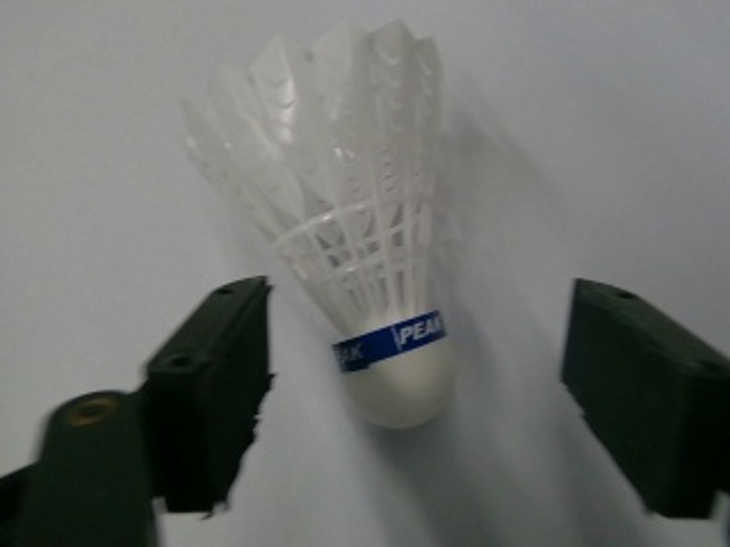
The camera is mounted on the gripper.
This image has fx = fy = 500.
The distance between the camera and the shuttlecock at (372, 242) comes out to 0.089m.
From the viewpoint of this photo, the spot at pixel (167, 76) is 0.180m away.
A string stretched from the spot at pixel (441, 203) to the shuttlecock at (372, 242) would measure 0.055m.
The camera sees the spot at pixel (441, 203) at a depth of 0.138m.
